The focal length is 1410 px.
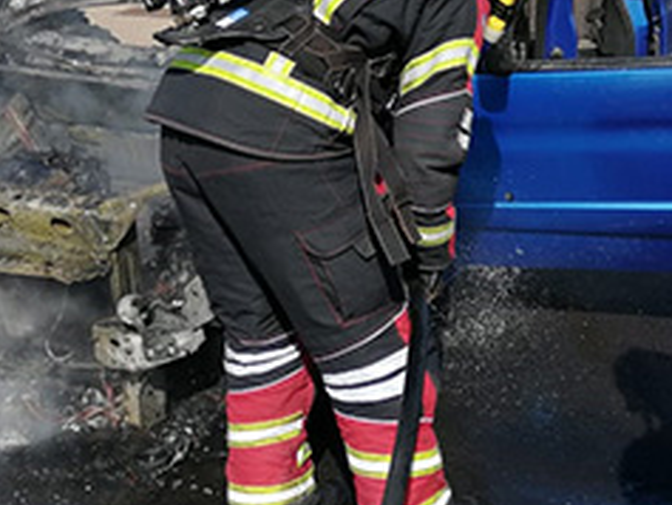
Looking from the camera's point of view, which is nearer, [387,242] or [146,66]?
[387,242]

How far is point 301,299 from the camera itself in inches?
132

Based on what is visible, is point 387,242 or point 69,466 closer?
point 387,242

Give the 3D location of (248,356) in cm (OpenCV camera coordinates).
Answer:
(-22, 26, 358)

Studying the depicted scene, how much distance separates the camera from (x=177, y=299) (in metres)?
4.01

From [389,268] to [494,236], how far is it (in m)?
1.26

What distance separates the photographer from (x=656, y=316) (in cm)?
527

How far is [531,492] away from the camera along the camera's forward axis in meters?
4.00

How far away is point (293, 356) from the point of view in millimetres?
3605

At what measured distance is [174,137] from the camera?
3.39 m

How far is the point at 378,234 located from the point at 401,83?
1.18 ft

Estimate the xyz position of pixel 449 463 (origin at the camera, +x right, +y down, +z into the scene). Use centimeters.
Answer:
(33, 62, 419)

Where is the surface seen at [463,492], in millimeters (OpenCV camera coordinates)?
(360, 673, 4017)

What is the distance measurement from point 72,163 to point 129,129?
229mm

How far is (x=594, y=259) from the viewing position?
4599 millimetres

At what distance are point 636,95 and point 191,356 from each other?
1603 mm

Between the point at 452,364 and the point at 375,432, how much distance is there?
56.9 inches

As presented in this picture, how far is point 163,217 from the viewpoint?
416cm

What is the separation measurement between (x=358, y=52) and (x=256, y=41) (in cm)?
24

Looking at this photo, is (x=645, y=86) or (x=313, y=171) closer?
(x=313, y=171)

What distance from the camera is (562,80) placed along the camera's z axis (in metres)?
4.40
